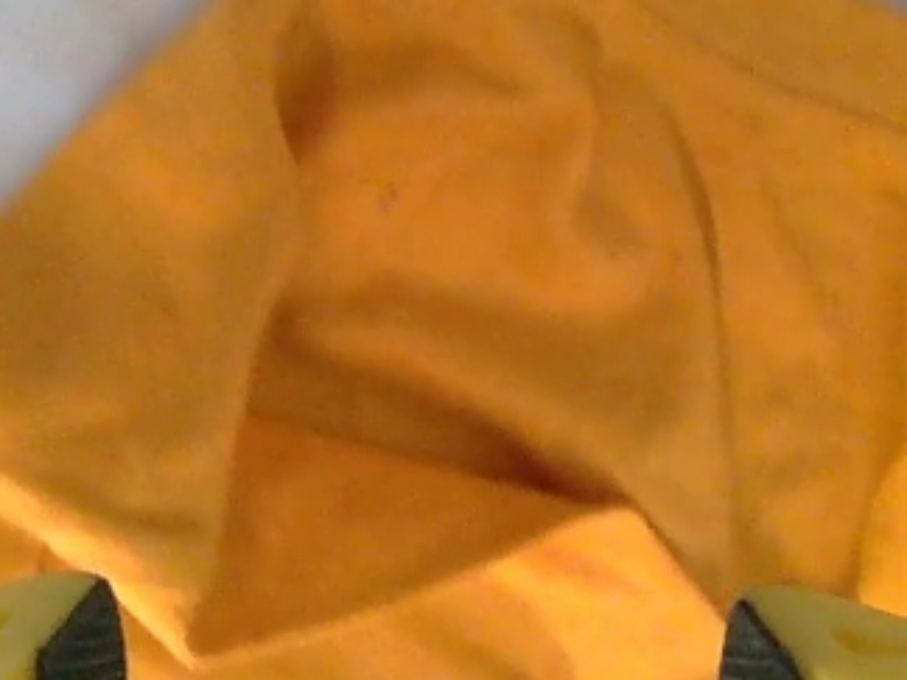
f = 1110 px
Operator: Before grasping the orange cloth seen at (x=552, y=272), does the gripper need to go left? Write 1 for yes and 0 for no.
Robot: 0
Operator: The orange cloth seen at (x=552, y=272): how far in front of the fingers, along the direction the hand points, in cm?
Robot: 9.5 cm
